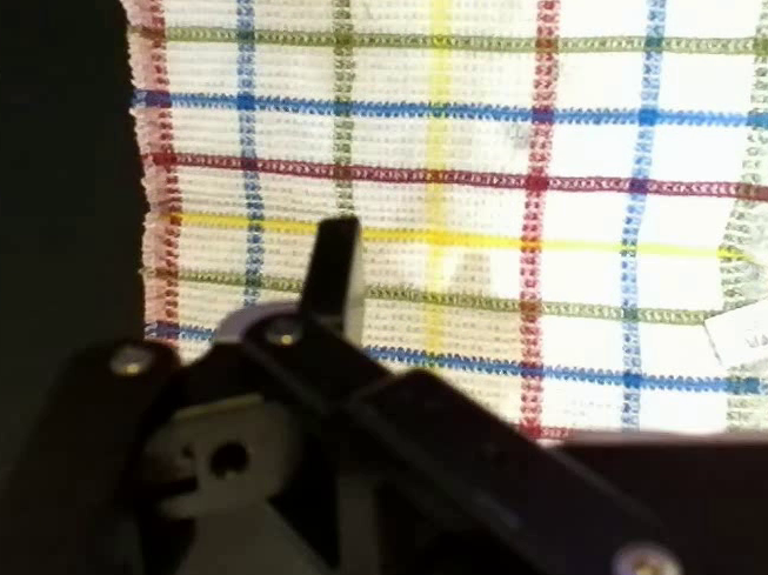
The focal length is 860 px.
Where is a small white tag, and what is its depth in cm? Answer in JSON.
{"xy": [746, 334], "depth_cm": 36.0}
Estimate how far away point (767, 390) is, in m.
0.367
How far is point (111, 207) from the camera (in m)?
0.407
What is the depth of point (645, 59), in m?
0.351
